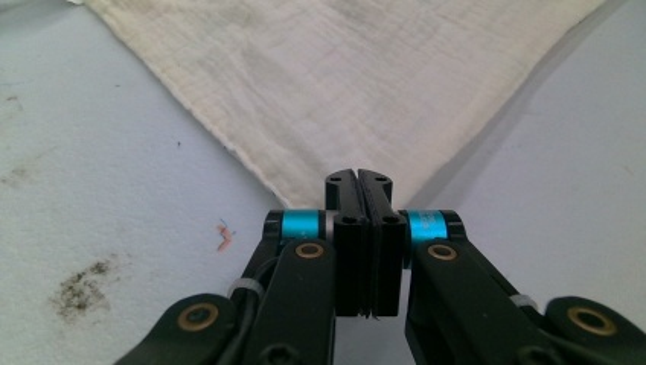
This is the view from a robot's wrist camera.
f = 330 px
The spot at (275, 219) closer than the spot at (255, 203)? Answer yes or no.
=> Yes.
Which is nearer in depth, the spot at (261, 269) or the spot at (566, 257)?
=> spot at (261, 269)
What's the as-the-crow-flies distance from the spot at (566, 257) to the spot at (255, 203)? Answer in inches. Digits only.
=> 4.8
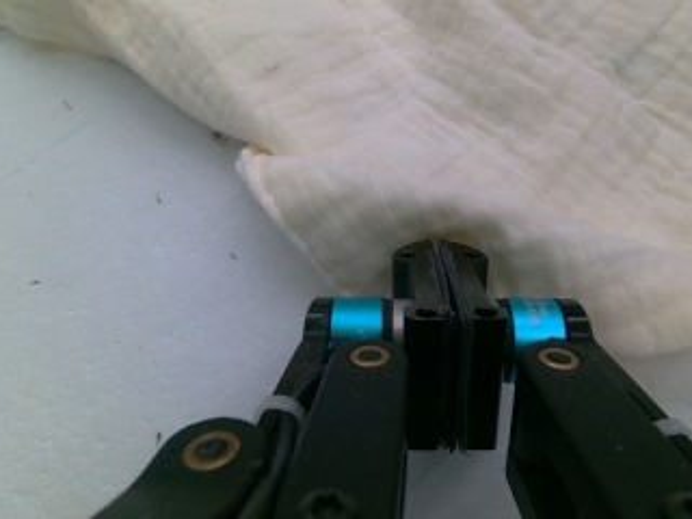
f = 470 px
The spot at (213, 440) closer than the spot at (184, 388)? Answer yes or no.
=> Yes.
Which is nearer in depth, the spot at (29, 100) or the spot at (195, 366)?
=> spot at (195, 366)
What's the as-the-crow-flies distance from the spot at (584, 156) to the spot at (195, 366)? Answer in inches. Digits only.
=> 4.6
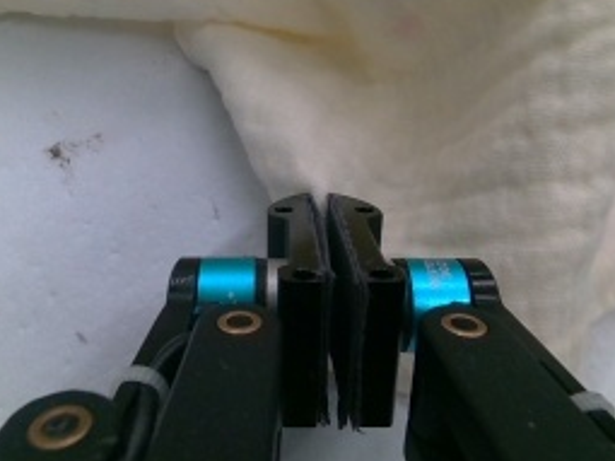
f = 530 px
The spot at (584, 237) closer than the spot at (488, 358)? Answer yes or no.
=> No.
Which is nearer in depth, the spot at (531, 126) or the spot at (165, 146)?
=> spot at (531, 126)
What's the as-the-crow-flies distance from the spot at (488, 358) to the spot at (85, 80)? Answer in inches. Digits only.
=> 4.4
